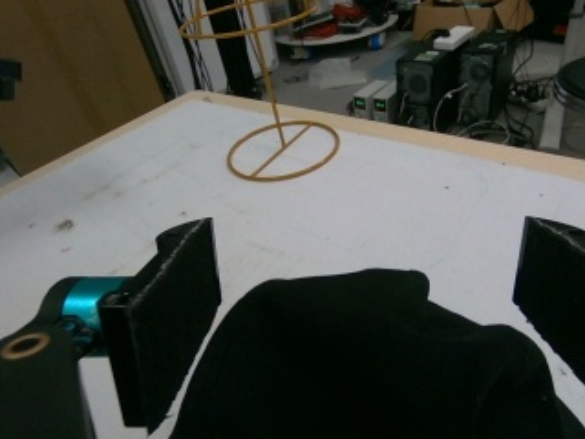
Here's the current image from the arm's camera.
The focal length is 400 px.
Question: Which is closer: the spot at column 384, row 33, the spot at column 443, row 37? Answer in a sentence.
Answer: The closer one is the spot at column 443, row 37.

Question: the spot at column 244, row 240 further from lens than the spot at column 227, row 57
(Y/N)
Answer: N

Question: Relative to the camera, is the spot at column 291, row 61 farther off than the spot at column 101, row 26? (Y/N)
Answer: Y

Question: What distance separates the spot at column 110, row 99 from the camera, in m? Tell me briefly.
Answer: Estimated at 1.98m.

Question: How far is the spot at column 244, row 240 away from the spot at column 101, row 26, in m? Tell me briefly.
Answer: Roughly 1.85m.

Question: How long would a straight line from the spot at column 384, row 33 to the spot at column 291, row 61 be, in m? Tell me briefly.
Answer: Just about 0.78m.

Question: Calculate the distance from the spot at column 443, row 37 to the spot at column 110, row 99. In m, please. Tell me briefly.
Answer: Best guess: 1.56m.

